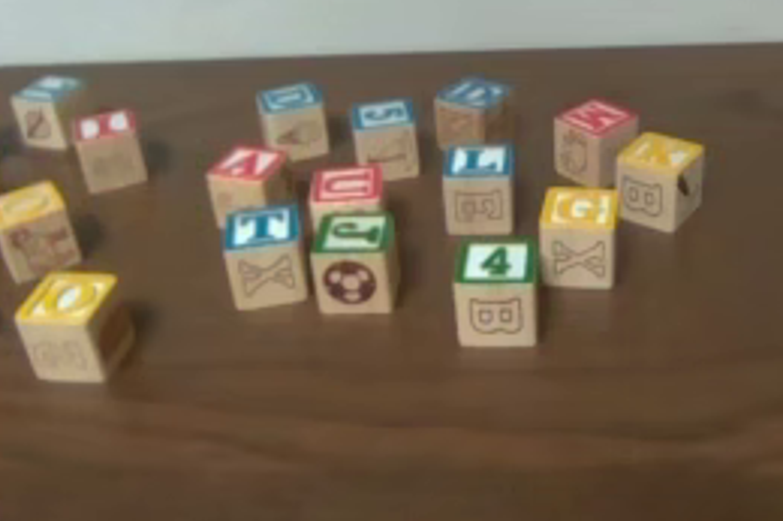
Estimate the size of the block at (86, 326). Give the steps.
Actual size ≈ 4.0 cm
Endpoints: (19, 326), (131, 326)
Size in pixels = 131 - 19 = 112 px
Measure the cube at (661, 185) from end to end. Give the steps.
Actual size ≈ 4.2 cm
Endpoints: (661, 137), (661, 230)
Size in pixels = 230 - 137 = 93 px
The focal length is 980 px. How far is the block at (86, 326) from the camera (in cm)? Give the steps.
Distance = focal length · actual size / size in pixels = 980 · 4.0 / 112 = 35.0 cm
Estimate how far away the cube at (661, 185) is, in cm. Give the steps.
Distance = focal length · actual size / size in pixels = 980 · 4.2 / 93 = 44.3 cm
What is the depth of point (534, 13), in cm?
61.4
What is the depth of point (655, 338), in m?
0.376
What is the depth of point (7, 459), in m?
0.340
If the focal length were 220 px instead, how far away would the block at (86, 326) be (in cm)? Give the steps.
Distance = focal length · actual size / size in pixels = 220 · 4.0 / 112 = 7.9 cm
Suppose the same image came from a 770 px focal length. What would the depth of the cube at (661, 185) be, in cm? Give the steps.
Distance = focal length · actual size / size in pixels = 770 · 4.2 / 93 = 34.8 cm
